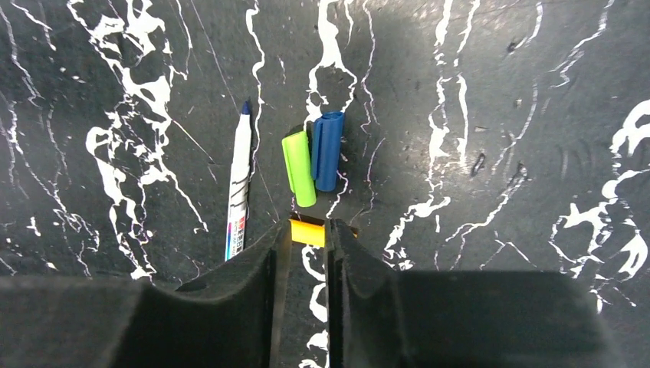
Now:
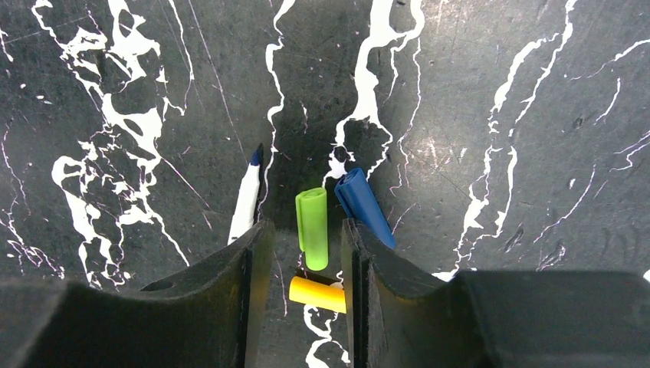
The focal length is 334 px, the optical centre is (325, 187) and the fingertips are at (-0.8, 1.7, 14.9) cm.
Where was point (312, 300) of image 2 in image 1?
[306, 238]
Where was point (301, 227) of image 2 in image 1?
[290, 171]
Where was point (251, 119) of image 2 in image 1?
[239, 77]
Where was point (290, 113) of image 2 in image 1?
[270, 67]
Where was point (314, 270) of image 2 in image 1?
[305, 207]
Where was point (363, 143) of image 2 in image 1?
[333, 87]
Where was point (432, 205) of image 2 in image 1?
[400, 138]
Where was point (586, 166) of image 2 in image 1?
[528, 86]
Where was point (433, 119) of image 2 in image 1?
[388, 59]
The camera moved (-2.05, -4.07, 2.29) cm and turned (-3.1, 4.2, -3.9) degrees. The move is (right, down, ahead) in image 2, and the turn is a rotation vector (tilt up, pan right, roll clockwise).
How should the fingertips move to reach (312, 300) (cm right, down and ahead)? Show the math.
In image 1: (306, 238)
Lens distortion: small
Corrected for the turn = (306, 238) rotated by (3.1, -4.2, 3.9) degrees = (279, 218)
Shift in y = 218 − 300 = -82 px
Pixels from centre = 218 − 187 = 31 px
Depth = (focal length × move down − pixels from centre × move ahead) ÷ shift = (334 × (-4.07) − 31 × 2.29) ÷ (-82) = (-1359.38 − 70.99) ÷ (-82) = -1430.37 ÷ (-82) = 17.4 cm
Right of the camera = (x − centre x) × depth ÷ focal length = (312 − 325) × 17.4 ÷ 334 = -0.7 cm
Down from the camera = (y − centre y) × depth ÷ focal length = (300 − 187) × 17.4 ÷ 334 = 5.9 cm
From the fingertips = (right, down, depth) − fingertips = (-0.7, 5.9, 17.4) − (-0.8, 1.7, 14.9) = (0.1, 4.2, 2.5) cm
Between the fingers? no
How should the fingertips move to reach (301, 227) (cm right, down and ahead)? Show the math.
In image 1: (290, 171)
Lens distortion: small
Corrected for the turn = (290, 171) rotated by (3.1, -4.2, 3.9) degrees = (267, 149)
Shift in y = 149 − 227 = -78 px
Pixels from centre = 149 − 187 = -38 px
Depth = (focal length × move down − pixels from centre × move ahead) ÷ shift = (334 × (-4.07) − (-38) × 2.29) ÷ (-78) = (-1359.38 − (-87.02)) ÷ (-78) = -1272.36 ÷ (-78) = 16.3 cm
Right of the camera = (x − centre x) × depth ÷ focal length = (301 − 325) × 16.3 ÷ 334 = -1.2 cm
Down from the camera = (y − centre y) × depth ÷ focal length = (227 − 187) × 16.3 ÷ 334 = 2.0 cm
From the fingertips = (right, down, depth) − fingertips = (-1.2, 2.0, 16.3) − (-0.8, 1.7, 14.9) = (-0.4, 0.3, 1.4) cm
Between the fingers? maybe
